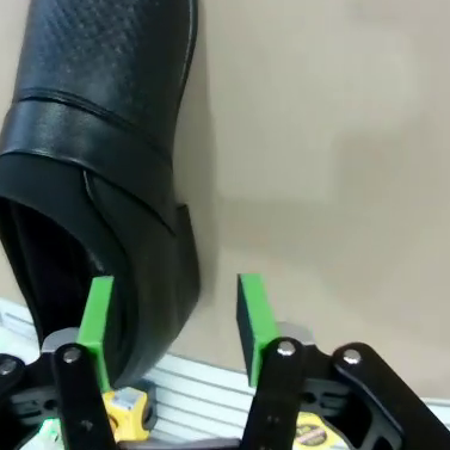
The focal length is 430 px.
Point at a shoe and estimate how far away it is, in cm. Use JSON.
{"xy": [80, 195], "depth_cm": 15.3}
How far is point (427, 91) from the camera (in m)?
0.164
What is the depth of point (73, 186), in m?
0.152
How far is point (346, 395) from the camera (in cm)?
9.2
